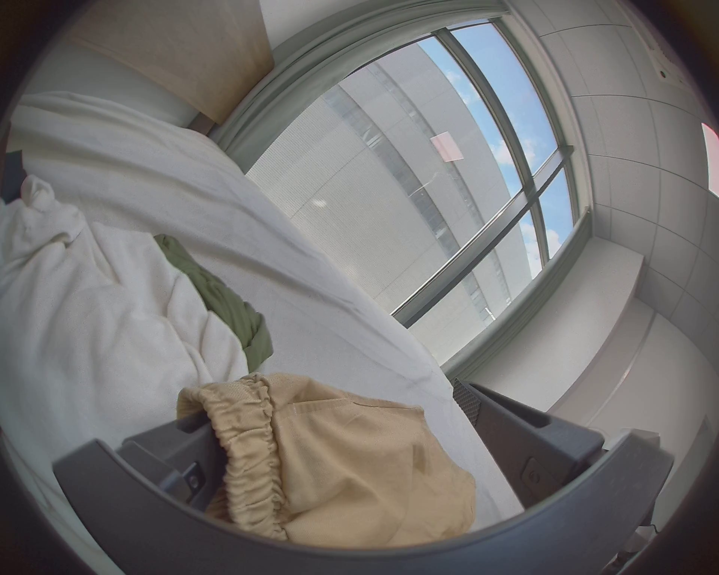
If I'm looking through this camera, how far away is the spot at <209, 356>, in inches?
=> ~4.0 in.
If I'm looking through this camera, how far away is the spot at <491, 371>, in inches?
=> ~61.7 in.
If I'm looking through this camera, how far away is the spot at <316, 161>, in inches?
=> ~35.9 in.
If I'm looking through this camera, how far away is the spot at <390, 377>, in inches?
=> ~16.6 in.
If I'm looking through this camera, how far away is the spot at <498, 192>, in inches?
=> ~47.8 in.
